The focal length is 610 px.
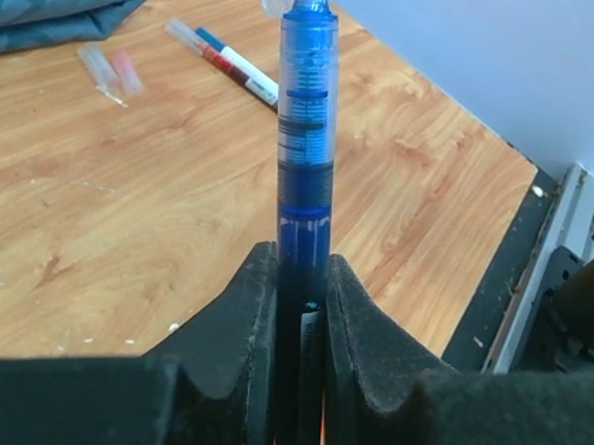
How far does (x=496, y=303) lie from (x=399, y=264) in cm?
9.8

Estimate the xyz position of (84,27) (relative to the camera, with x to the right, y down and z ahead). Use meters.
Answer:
(-0.159, -0.146, 0.451)

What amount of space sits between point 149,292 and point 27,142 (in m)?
0.123

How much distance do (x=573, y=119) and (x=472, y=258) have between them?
1.071 ft

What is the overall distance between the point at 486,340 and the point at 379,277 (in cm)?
10.0

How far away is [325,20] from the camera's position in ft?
0.309

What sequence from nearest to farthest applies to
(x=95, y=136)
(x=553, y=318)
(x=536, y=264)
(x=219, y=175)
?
(x=95, y=136), (x=219, y=175), (x=553, y=318), (x=536, y=264)

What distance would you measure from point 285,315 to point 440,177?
48.6cm

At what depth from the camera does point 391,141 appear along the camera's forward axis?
1.894ft

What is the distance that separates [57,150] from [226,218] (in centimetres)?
11.4

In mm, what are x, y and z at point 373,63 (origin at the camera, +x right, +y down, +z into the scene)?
(85, -176, 666)

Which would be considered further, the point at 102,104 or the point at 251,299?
the point at 102,104

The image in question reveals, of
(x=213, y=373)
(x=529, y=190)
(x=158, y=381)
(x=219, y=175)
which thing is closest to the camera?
(x=158, y=381)

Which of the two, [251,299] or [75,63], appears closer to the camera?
[251,299]

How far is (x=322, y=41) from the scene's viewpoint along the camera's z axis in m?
0.095

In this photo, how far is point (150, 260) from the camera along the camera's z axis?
36.1 centimetres

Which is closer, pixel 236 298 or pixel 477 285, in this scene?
pixel 236 298

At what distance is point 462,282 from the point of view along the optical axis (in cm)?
48.7

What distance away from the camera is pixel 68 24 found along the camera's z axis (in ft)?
1.446

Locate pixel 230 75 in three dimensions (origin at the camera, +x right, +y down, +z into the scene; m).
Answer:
(-0.057, -0.126, 0.519)

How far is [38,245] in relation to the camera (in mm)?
333

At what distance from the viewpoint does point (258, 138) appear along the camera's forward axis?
1.586 feet

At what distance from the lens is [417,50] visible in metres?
0.787
